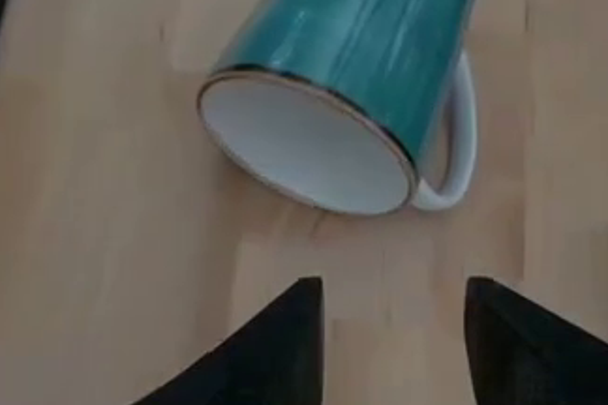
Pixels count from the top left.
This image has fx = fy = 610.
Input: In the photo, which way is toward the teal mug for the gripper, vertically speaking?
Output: Up
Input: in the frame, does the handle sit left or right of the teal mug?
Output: Right
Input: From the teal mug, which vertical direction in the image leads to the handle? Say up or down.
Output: Down
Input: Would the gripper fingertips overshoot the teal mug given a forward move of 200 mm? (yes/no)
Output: Yes
